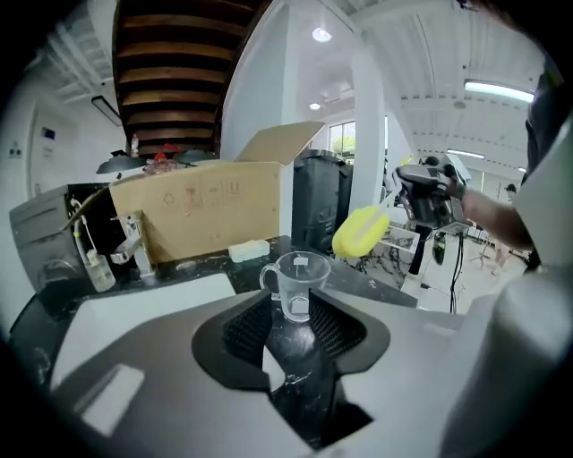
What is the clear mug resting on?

A dark, marbled countertop

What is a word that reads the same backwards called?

A palindrome

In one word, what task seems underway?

Cleaning

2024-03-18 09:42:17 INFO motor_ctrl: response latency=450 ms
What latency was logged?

The logged latency was 450 ms.

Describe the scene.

A wide-angle view shows a gripper's dark jaws facing a clear glass mug on a dark marbled counter, with an open cardboard box behind it. On the right, a person's arm holds a dark device near a bright yellow item. The room is bright and white, with wooden stairs overhead and a dark bin in the background.

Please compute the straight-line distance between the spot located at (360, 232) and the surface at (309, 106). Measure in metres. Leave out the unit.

7.15

